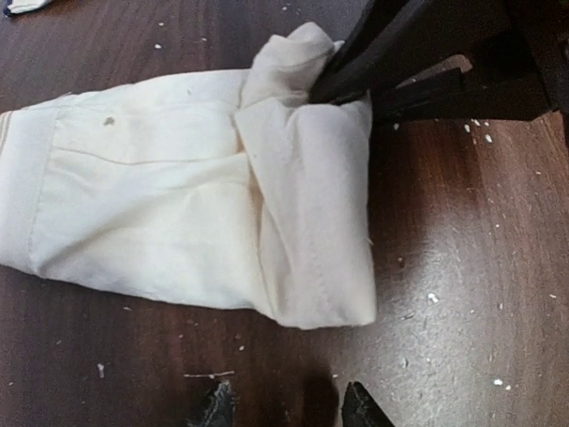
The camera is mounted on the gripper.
Seen from my wrist camera, is the cloth seen at (202,188) above or below my line, and how far?
A. up: 2.3 inches
B. down: 2.3 inches

A

How far ahead of the fingertips, along the gripper's axis, is the cloth seen at (202,188)?
A. 1.3 inches
B. 4.8 inches
C. 2.5 inches

A

Left of the end effector or right of it, where's the cloth seen at (202,188)?
A. left
B. right

A

